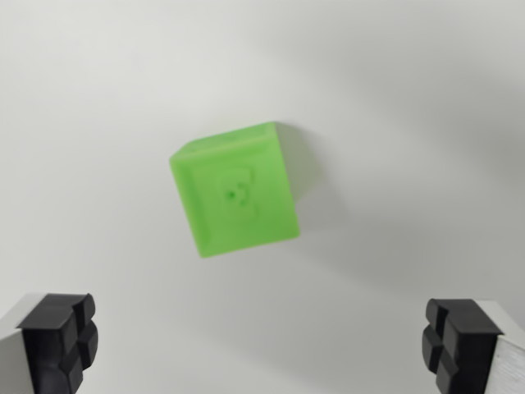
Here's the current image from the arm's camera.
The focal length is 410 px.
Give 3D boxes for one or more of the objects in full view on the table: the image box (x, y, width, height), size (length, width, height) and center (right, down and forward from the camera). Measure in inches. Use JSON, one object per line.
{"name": "green cube", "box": [170, 123, 129, 134], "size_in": [2.2, 2.1, 2.1], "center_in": [-0.5, -0.3, 9.1]}

